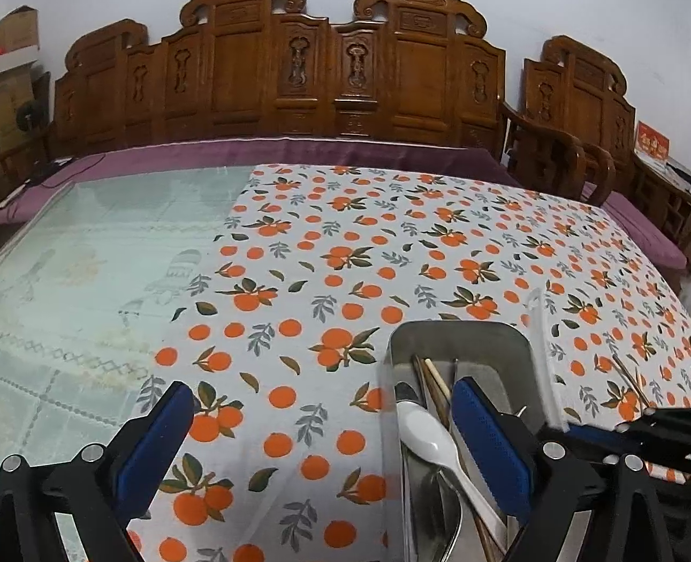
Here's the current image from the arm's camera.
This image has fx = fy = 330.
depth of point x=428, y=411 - 226mm
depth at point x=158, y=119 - 1105mm
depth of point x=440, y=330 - 258mm
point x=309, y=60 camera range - 1038mm
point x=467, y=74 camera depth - 1041mm
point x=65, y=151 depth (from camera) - 1122mm
